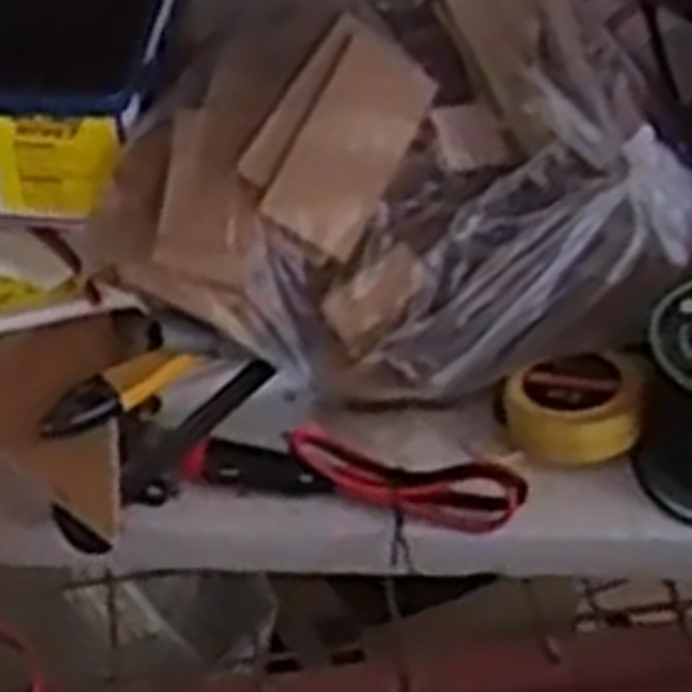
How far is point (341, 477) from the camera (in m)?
0.673
